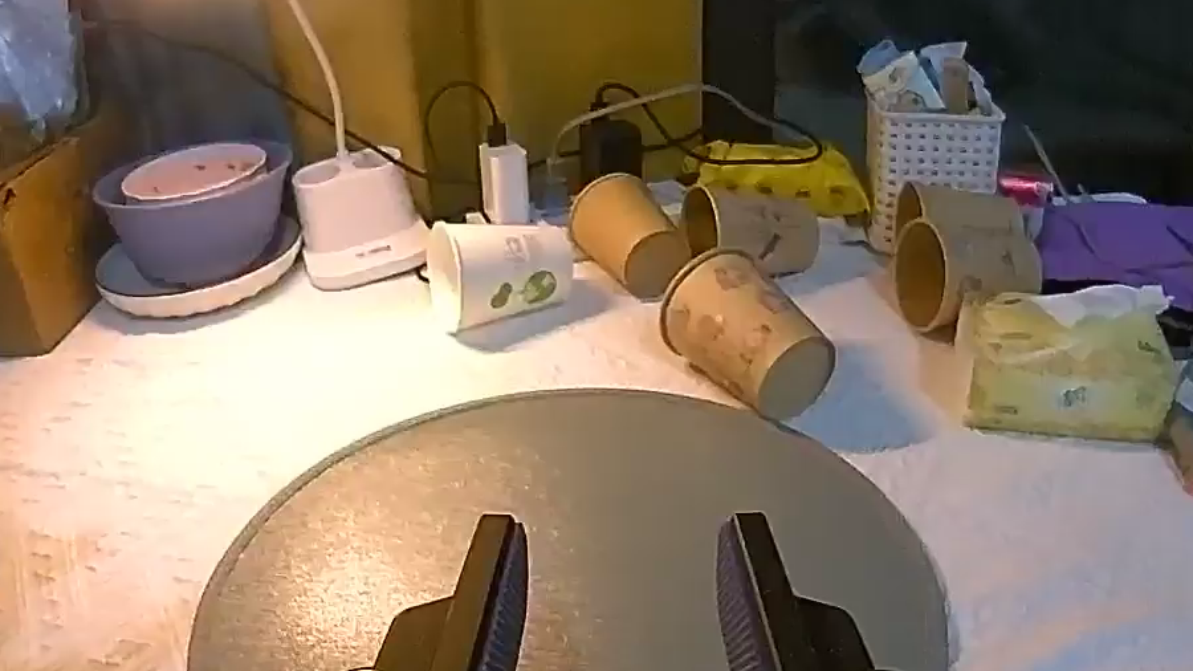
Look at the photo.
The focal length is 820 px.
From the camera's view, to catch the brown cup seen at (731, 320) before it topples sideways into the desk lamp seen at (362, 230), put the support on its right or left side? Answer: left
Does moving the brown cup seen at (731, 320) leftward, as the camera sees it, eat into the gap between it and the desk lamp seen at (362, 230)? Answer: yes
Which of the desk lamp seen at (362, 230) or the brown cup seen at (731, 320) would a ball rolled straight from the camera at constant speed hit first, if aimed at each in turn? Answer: the brown cup
